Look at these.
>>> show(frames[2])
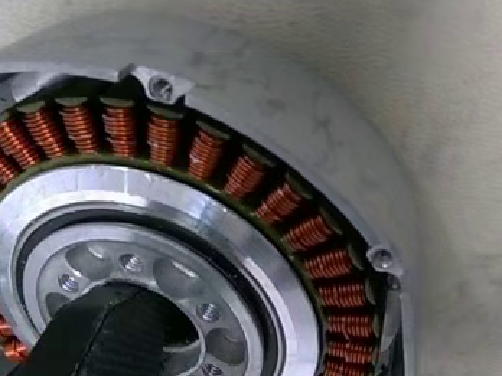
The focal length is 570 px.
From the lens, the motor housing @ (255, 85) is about 7.7 cm away.
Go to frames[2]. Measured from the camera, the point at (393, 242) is 7.3 cm away.
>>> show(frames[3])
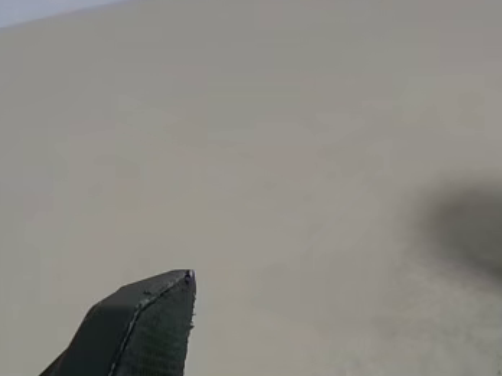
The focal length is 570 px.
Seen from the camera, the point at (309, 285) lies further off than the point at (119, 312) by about 18.2 cm.
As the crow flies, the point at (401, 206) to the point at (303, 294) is 8.0 cm.
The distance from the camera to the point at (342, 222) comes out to 29.2 cm.
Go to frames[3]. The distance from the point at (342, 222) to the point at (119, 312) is 22.5 cm.
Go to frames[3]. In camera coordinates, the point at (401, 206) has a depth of 29.8 cm.
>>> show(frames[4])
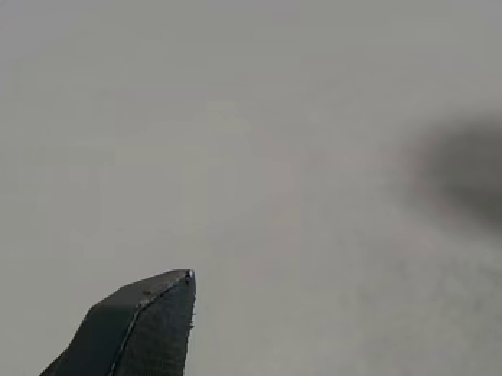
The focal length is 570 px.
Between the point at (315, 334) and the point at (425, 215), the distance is 8.2 cm.
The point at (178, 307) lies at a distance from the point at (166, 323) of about 0.8 cm.
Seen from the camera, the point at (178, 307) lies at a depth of 9.4 cm.
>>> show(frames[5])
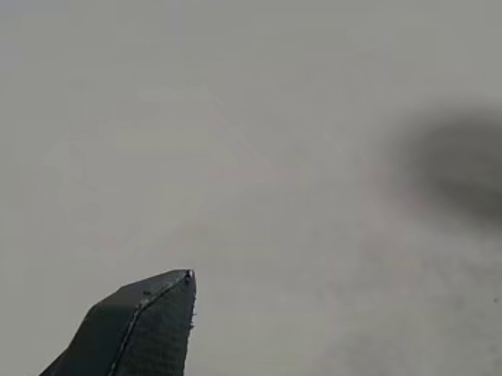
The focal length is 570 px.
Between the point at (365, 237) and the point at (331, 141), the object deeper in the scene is the point at (331, 141).
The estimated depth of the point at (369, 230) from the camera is 24.5 cm.
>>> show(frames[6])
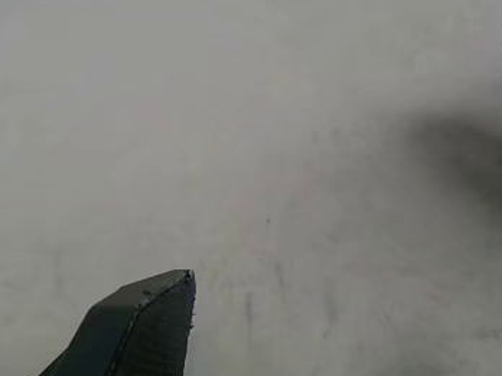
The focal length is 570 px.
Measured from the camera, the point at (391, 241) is 15.2 cm away.
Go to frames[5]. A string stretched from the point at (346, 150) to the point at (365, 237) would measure 5.8 cm.
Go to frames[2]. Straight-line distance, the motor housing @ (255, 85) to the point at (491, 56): 3.6 cm.
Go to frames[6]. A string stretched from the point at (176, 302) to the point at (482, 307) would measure 8.4 cm.
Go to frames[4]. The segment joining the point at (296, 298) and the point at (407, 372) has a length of 5.3 cm.
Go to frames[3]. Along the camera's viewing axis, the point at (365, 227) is 28.8 cm out.
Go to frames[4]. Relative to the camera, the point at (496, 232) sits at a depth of 24.3 cm.
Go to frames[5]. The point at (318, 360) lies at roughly 20.0 cm from the camera.
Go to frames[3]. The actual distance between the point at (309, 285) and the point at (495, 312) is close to 8.3 cm.
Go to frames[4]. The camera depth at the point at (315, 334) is 21.4 cm.
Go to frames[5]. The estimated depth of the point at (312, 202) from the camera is 26.0 cm.
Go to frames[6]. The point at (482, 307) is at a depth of 13.8 cm.
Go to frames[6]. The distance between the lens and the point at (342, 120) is 18.8 cm.
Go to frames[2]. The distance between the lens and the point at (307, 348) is 9.0 cm.
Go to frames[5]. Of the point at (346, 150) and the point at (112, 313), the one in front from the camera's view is the point at (112, 313).
